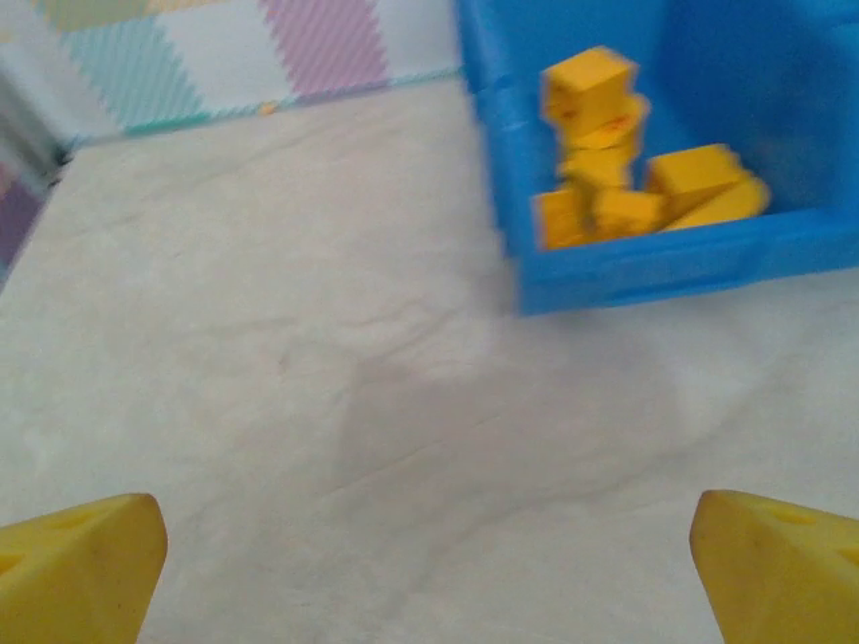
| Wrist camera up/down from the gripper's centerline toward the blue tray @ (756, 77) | up |
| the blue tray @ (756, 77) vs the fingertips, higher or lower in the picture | higher |
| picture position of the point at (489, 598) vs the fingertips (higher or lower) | lower |
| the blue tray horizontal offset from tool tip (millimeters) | 173 to the right |
